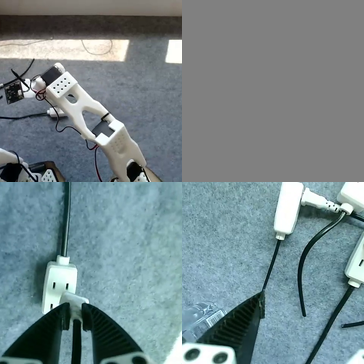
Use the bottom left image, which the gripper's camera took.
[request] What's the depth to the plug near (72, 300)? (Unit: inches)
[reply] Around 5.2 in.
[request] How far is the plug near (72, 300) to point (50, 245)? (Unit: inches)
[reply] Around 2.3 in.
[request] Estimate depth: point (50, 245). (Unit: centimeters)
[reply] Around 15.8 cm.
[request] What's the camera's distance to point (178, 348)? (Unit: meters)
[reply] Around 0.238 m.
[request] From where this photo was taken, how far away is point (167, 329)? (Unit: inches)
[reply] Around 8.7 in.
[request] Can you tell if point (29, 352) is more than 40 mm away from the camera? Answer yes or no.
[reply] Yes.
